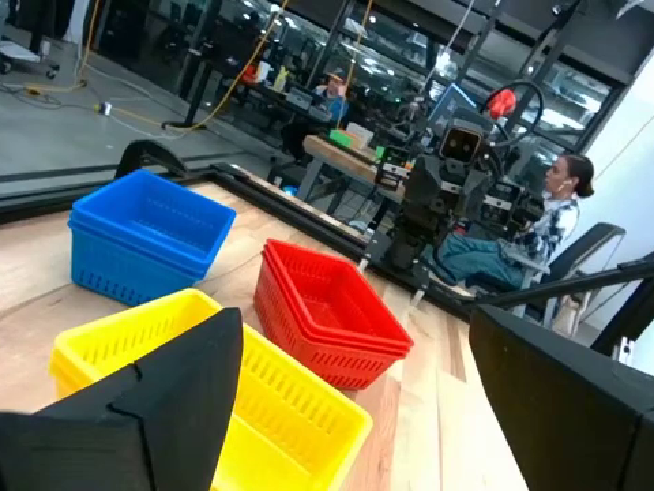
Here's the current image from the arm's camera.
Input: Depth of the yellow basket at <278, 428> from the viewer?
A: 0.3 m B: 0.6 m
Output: A
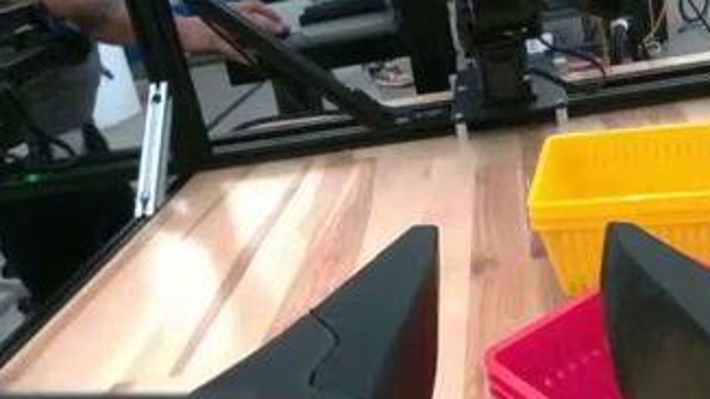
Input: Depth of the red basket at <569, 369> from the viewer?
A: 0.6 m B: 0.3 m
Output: B
